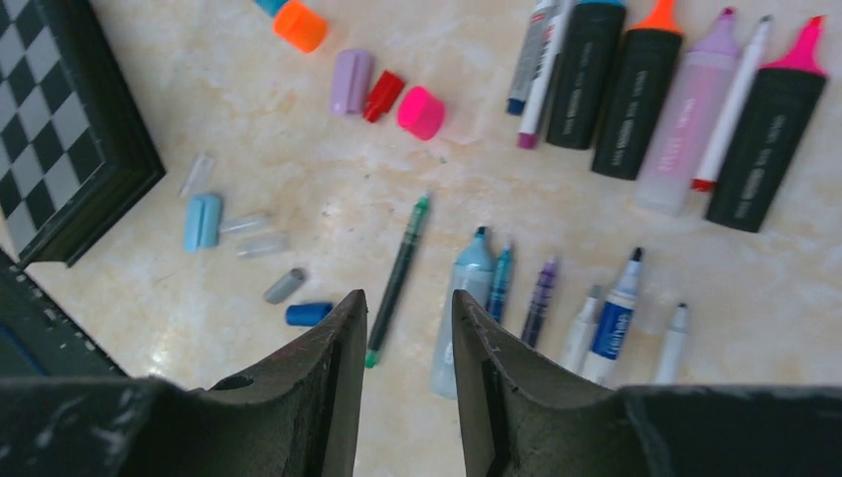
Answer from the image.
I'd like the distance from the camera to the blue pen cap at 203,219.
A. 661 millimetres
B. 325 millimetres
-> B
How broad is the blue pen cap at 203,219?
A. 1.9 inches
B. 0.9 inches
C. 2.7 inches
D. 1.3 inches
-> B
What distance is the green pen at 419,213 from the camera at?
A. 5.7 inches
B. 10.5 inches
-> B
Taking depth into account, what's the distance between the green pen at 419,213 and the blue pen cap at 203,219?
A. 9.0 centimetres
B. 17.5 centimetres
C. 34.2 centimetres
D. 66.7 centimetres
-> B
